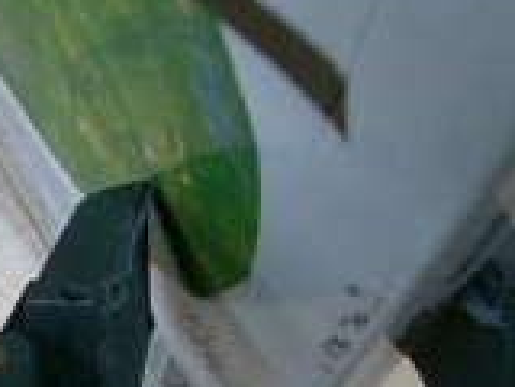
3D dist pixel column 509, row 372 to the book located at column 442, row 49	4 cm.
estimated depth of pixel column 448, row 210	6 cm.
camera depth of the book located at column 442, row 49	5 cm.
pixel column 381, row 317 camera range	7 cm.
